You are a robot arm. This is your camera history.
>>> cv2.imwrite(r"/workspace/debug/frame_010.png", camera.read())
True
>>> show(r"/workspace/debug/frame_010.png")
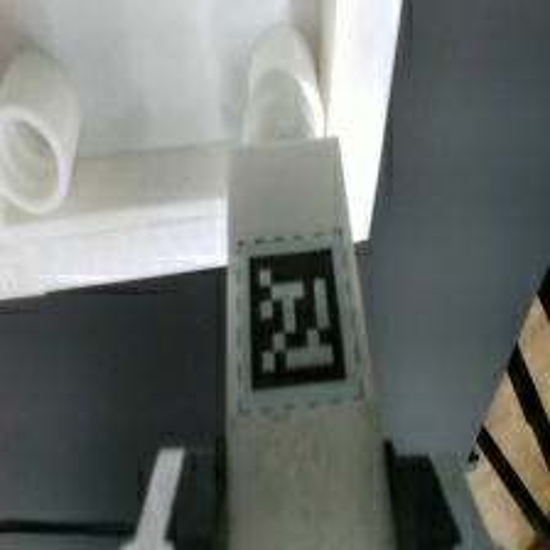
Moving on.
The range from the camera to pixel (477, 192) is 25.0 cm.
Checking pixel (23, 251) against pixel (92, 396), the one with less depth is pixel (23, 251).
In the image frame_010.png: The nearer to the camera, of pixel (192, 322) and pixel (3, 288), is pixel (3, 288).
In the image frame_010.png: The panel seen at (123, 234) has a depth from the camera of 19.0 cm.
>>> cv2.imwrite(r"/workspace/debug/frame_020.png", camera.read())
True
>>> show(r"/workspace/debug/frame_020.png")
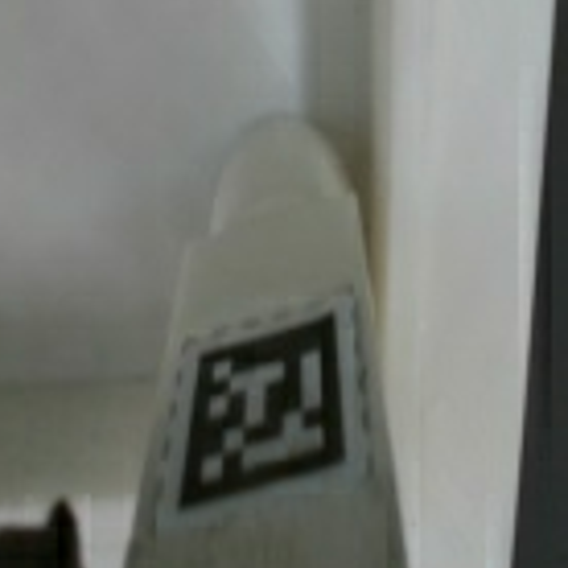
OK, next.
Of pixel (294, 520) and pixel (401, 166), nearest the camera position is pixel (294, 520).
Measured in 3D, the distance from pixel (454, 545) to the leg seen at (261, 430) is 6.5 cm.
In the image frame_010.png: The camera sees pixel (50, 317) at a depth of 24.9 cm.
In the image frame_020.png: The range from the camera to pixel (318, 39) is 13.4 cm.
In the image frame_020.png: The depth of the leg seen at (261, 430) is 8.7 cm.
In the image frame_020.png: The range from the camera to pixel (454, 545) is 13.6 cm.
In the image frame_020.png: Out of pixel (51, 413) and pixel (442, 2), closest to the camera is pixel (442, 2).
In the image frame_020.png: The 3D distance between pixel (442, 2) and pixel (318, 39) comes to 3.3 cm.
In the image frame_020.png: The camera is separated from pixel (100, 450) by 14.2 cm.
